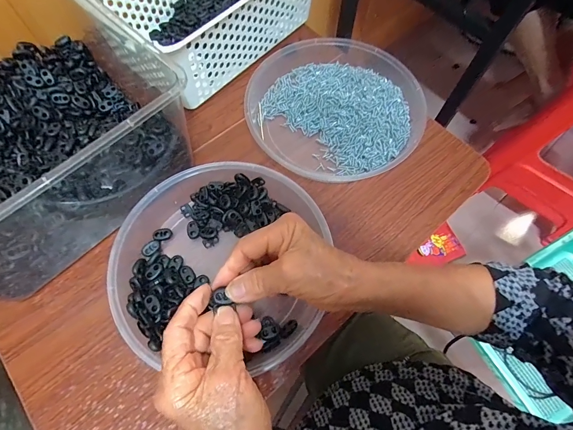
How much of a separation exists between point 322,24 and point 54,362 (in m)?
1.023

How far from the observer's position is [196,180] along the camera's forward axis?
0.404 metres

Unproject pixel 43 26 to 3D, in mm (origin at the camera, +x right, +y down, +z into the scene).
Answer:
(-369, -286, 484)

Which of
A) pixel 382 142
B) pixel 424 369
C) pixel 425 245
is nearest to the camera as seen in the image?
pixel 424 369

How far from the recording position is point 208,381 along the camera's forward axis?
8.27 inches

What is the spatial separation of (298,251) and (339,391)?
0.765 ft

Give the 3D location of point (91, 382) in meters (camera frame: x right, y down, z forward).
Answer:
(-0.197, 0.169, 0.323)

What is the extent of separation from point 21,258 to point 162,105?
199 millimetres

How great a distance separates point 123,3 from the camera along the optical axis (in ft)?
1.584

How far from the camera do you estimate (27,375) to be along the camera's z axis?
325 millimetres

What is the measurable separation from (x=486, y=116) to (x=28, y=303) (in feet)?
4.693

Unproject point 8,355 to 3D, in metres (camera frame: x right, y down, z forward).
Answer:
(-0.286, 0.144, 0.329)

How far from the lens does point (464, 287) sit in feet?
0.871

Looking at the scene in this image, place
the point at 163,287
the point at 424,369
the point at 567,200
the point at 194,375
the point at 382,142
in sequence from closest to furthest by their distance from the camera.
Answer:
the point at 194,375
the point at 163,287
the point at 424,369
the point at 382,142
the point at 567,200

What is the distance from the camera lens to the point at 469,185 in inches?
16.49

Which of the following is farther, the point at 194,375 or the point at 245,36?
the point at 245,36

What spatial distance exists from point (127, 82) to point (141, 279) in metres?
0.303

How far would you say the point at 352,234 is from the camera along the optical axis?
391 mm

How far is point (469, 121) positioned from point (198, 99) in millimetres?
1201

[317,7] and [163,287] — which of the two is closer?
[163,287]

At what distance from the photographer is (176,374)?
20.8 cm

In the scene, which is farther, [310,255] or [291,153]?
[291,153]

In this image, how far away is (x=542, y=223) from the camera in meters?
0.998
